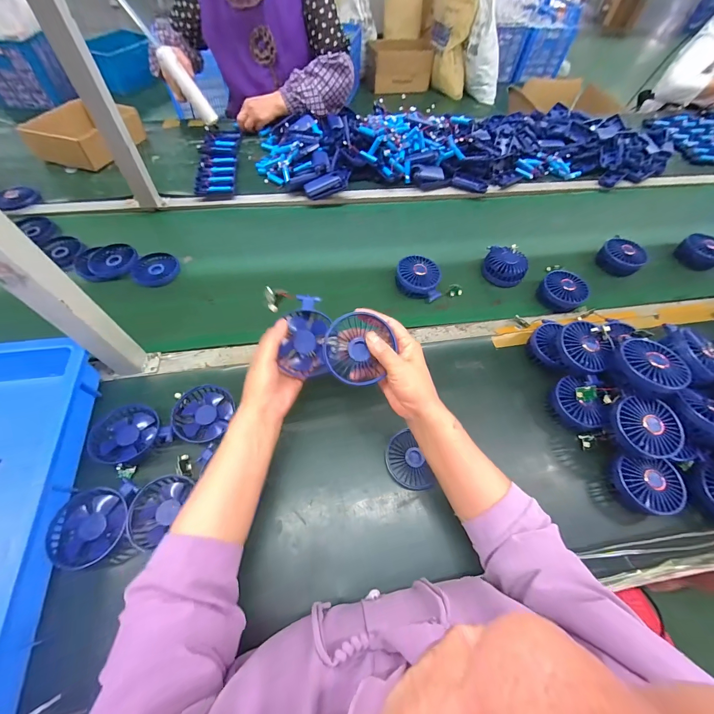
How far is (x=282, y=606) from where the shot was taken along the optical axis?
1.261 feet

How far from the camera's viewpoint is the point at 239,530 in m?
0.357

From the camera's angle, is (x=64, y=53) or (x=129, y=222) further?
(x=129, y=222)

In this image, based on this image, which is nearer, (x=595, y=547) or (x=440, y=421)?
(x=440, y=421)

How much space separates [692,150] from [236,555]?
1.431 meters

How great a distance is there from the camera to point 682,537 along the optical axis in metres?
0.443

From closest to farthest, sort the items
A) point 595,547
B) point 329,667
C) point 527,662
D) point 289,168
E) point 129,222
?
point 527,662
point 329,667
point 595,547
point 129,222
point 289,168

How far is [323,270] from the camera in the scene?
2.508 feet

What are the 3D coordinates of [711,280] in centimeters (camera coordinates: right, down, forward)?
(80.9, -17.4, 73.3)

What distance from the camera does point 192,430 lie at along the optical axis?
0.476 meters

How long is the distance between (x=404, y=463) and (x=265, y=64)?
105.6 centimetres

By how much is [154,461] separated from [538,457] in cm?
59.5

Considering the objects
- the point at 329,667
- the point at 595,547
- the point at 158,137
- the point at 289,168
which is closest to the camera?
the point at 329,667

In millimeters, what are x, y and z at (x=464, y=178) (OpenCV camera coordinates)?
(274, -454, 816)

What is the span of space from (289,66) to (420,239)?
0.575 metres

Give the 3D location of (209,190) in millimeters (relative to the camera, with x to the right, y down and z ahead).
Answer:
(-342, -386, 748)

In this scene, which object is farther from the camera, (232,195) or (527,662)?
(232,195)

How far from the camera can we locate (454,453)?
0.380 metres

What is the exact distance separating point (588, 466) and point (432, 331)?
0.324 meters

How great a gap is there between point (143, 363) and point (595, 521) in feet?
2.378

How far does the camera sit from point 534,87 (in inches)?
47.00

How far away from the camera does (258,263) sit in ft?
2.382

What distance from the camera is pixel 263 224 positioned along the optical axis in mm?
733
